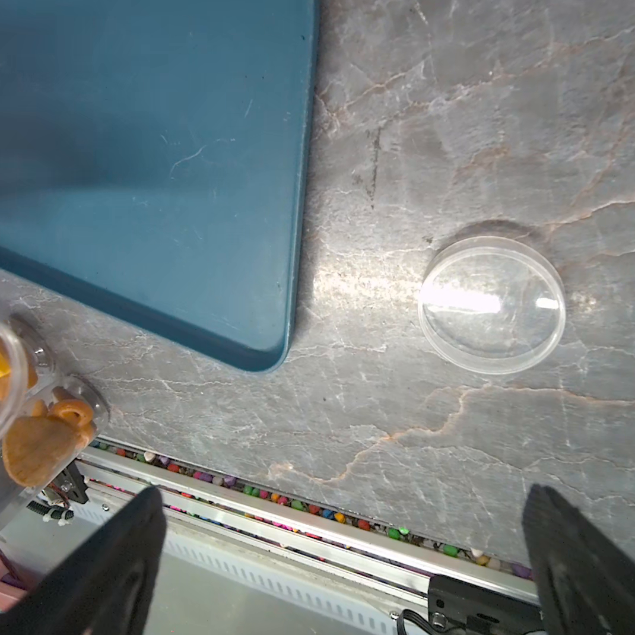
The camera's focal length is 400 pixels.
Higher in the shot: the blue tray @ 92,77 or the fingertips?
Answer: The blue tray @ 92,77
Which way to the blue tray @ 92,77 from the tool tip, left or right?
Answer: Left
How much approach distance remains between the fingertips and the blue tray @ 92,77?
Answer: 17.5 cm
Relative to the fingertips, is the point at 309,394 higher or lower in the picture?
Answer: Higher
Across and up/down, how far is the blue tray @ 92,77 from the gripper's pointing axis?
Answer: 13.7 cm left and 8.6 cm up
